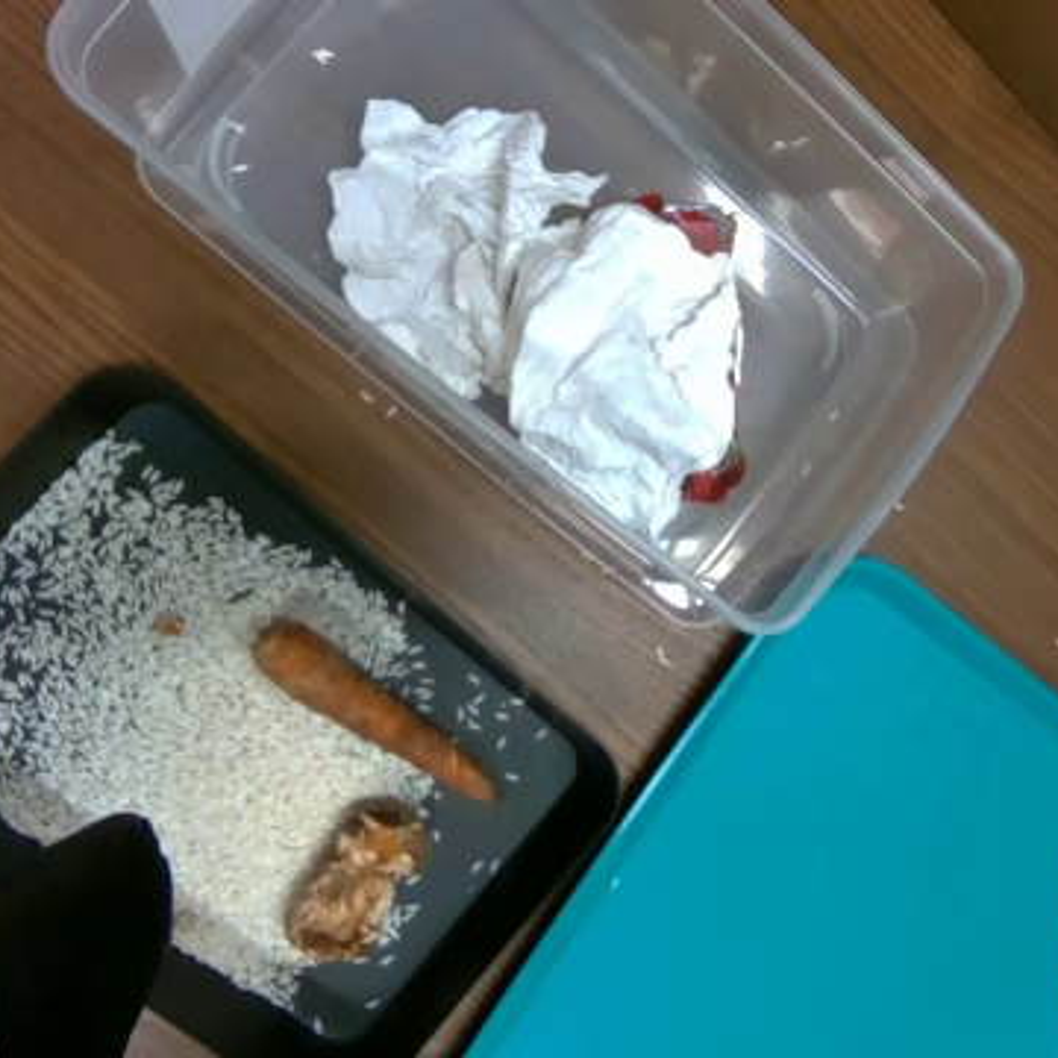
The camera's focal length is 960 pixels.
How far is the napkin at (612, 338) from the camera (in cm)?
38.9
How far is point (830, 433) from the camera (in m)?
0.460
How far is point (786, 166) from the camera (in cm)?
41.9
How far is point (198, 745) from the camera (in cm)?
39.4
